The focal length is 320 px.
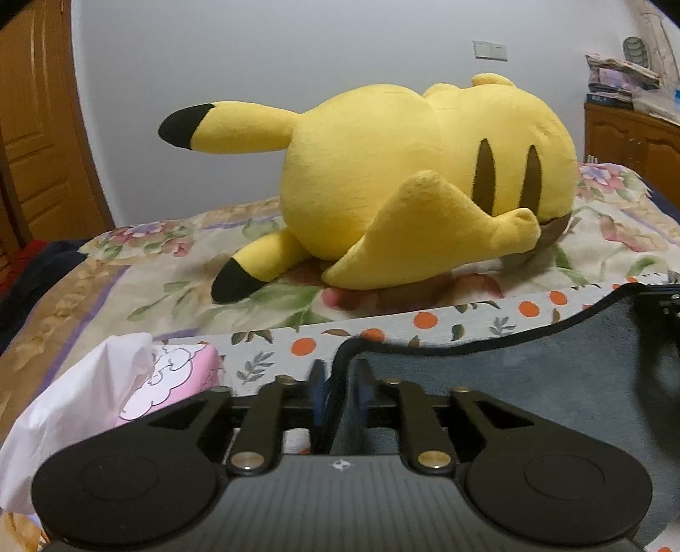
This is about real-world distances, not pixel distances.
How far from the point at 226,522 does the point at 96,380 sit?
13.1cm

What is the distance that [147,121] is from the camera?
110.8cm

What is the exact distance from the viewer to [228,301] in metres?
0.368

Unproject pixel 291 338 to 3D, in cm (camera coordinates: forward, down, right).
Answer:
(27.2, 3.9, -4.4)

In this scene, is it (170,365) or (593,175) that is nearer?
(170,365)

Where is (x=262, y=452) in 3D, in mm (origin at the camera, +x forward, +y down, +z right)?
(62, 35, -18)

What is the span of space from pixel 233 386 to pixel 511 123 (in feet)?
1.271

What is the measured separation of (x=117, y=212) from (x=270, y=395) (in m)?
1.776

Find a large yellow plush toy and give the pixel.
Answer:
[404, 182]

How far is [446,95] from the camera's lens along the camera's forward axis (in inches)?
12.68

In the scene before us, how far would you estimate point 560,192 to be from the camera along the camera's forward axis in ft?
0.968

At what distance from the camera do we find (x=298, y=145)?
30.1cm

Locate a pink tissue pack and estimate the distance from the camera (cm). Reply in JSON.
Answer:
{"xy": [170, 381], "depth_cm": 16.0}

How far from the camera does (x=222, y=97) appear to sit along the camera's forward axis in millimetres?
1104

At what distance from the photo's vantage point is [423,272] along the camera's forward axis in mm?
288

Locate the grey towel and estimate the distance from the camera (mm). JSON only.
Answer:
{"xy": [531, 381], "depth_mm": 181}

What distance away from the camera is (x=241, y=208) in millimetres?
652

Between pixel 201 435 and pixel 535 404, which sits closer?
pixel 201 435

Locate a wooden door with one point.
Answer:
(29, 128)

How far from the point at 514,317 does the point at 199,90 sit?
1455 mm

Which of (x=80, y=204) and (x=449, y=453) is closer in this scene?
(x=449, y=453)
